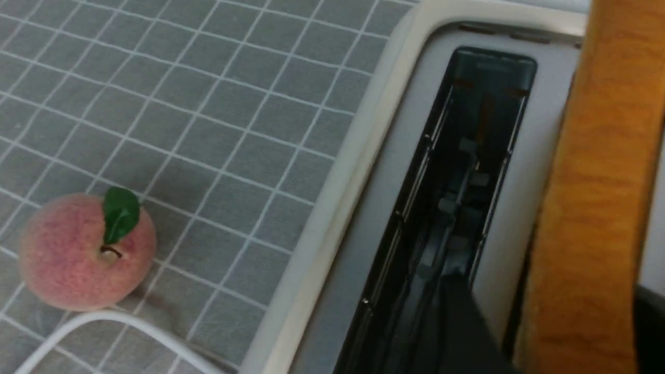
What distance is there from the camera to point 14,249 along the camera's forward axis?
1.210ft

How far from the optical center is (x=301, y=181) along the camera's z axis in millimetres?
348

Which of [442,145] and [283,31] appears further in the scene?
[283,31]

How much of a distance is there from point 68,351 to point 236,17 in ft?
1.007

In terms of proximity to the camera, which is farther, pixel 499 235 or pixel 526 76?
pixel 526 76

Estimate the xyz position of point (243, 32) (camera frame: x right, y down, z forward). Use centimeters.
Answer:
(-8.9, -14.8, 42.8)

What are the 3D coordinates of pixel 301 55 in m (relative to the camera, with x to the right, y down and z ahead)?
(-0.035, -0.120, 0.405)

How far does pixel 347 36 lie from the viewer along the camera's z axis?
405 millimetres

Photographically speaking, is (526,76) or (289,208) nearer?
(526,76)

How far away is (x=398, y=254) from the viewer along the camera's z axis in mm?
144

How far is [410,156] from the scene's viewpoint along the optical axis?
0.151 meters

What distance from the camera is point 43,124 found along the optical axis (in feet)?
1.384

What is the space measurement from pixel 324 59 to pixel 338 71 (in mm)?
19

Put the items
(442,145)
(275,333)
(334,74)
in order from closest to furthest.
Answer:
(275,333) < (442,145) < (334,74)

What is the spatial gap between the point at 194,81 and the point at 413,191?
12.44 inches

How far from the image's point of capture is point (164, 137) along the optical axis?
0.388 metres

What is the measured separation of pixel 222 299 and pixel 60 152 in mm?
212

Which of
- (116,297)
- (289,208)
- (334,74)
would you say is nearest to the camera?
(116,297)

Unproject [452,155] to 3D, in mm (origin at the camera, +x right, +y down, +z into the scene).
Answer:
(37, -13, 156)

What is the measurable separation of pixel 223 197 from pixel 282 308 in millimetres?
234

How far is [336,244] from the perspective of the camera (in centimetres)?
13.9

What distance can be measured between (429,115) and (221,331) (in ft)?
0.717

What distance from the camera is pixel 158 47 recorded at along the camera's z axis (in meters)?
0.433
